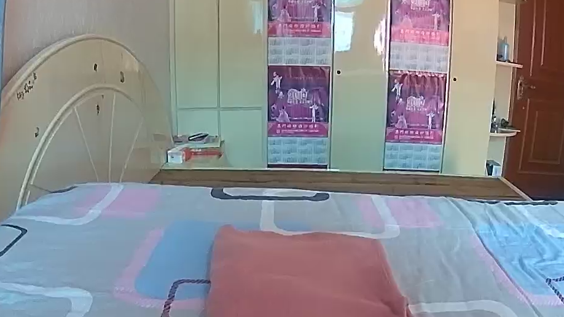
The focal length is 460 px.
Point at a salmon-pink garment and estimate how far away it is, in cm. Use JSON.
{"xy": [306, 289], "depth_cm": 58.2}
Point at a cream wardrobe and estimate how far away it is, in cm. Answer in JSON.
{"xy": [364, 21], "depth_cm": 253.4}
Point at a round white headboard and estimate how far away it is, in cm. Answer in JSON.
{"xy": [82, 113], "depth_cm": 141.5}
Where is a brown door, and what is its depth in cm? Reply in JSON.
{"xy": [552, 70], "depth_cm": 301.8}
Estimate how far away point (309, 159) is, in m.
2.84
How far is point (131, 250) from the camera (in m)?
0.68
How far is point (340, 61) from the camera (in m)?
2.62
